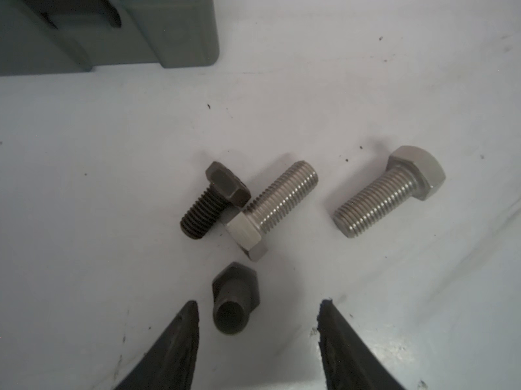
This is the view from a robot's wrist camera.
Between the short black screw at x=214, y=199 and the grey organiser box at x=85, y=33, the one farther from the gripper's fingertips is the grey organiser box.
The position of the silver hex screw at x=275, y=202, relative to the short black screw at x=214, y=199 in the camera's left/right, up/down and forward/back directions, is 2.8 centimetres right, 0.1 centimetres down and 0.1 centimetres forward.
